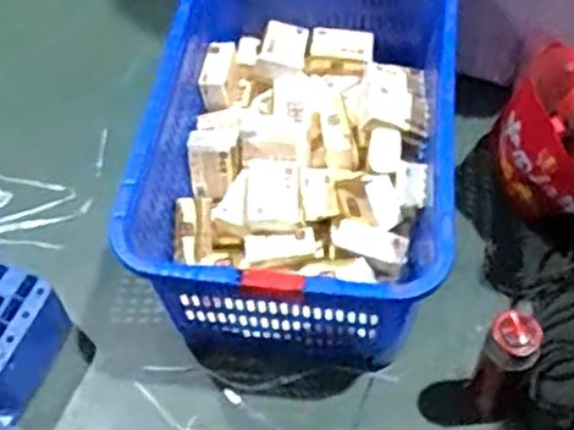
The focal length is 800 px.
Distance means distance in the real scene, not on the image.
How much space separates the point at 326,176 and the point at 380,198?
4.90 inches

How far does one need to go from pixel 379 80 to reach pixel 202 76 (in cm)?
33.5

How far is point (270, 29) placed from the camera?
1.594 m

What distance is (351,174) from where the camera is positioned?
142.3 centimetres

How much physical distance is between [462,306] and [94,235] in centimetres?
73.9

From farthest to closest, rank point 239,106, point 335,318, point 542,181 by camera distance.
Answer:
point 239,106
point 542,181
point 335,318

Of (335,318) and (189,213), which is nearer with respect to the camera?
(335,318)

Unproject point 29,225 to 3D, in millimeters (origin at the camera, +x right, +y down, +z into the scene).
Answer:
(-518, 20, 1624)

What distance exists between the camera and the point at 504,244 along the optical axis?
152.0cm

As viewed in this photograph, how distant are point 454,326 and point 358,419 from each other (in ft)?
0.856

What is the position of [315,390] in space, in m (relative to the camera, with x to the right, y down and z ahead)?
(0.051, 0.308, 1.439)

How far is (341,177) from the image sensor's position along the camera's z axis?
1429mm

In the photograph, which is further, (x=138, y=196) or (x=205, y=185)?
(x=205, y=185)

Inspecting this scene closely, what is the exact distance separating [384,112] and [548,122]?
0.284 m

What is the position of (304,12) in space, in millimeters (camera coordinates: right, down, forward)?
(35, -405, 1577)

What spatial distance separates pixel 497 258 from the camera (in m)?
1.520

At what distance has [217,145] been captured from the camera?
1457 millimetres

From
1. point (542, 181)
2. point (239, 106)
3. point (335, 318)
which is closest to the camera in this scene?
point (335, 318)

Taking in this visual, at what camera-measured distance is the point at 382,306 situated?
1.235m

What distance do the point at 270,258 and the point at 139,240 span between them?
0.253 meters

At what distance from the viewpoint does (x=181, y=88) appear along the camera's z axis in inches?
55.95

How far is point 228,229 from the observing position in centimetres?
146.4
